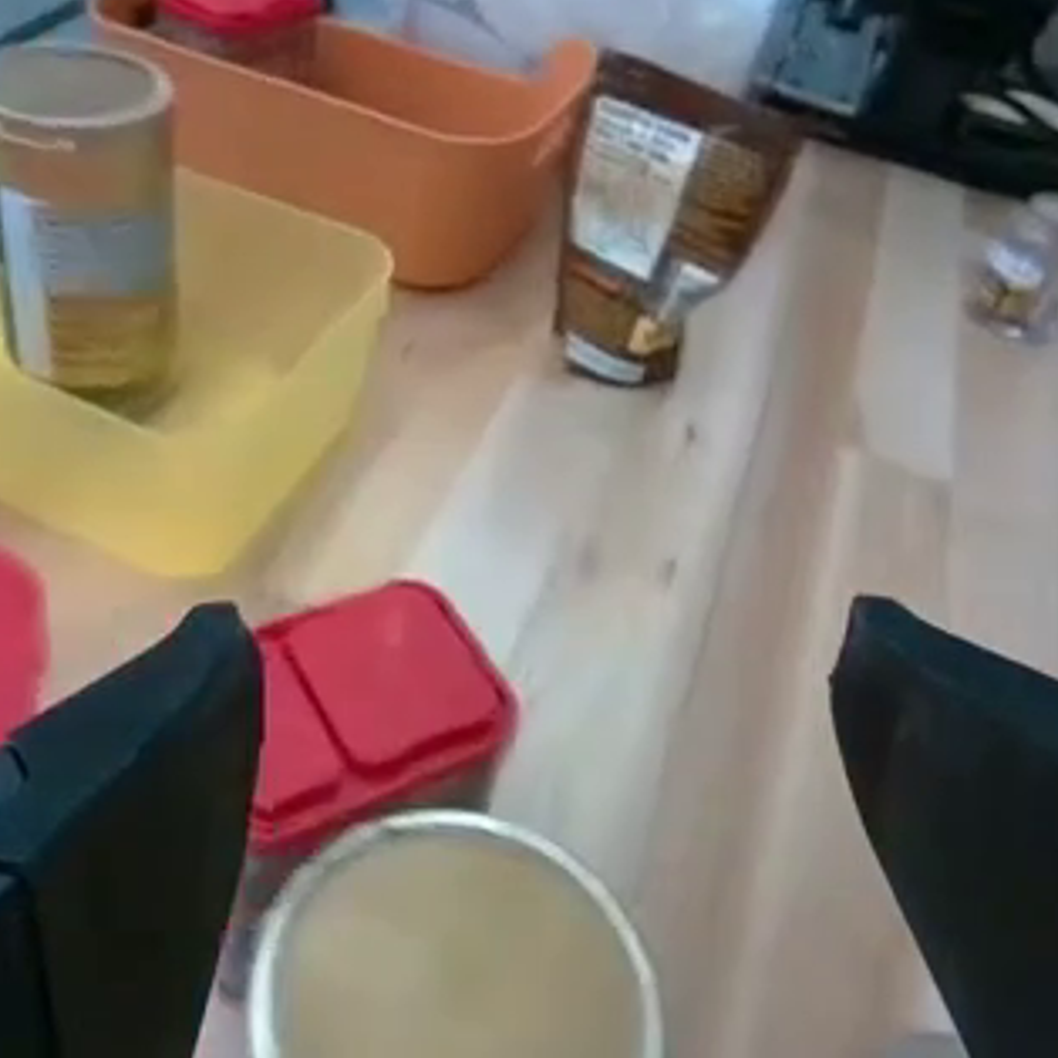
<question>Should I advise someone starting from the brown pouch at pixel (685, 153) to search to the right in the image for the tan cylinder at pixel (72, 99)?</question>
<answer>no</answer>
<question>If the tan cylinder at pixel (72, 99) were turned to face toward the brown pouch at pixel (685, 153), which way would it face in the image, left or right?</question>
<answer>right</answer>
